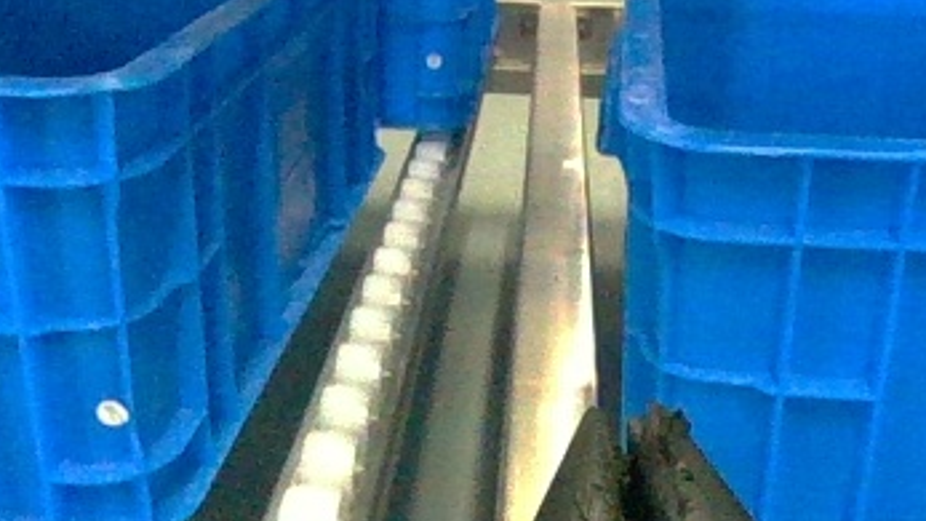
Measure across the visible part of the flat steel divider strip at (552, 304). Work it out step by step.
Real span ≈ 3.8 cm
Endpoints: (516, 302), (593, 308)
Span in the image = √((593 − 516)² + (308 − 302)²) = 77 px
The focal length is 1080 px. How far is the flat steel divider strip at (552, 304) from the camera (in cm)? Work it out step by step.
Distance from the camera = focal length × real span ÷ span in the image = 1080 × 3.8 ÷ 77 = 53.3 cm
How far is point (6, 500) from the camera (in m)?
0.349
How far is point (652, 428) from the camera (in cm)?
9.5
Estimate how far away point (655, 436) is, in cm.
9.3
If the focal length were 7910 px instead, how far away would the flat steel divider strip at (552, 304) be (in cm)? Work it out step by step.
Distance from the camera = focal length × real span ÷ span in the image = 7910 × 3.8 ÷ 77 = 390.4 cm
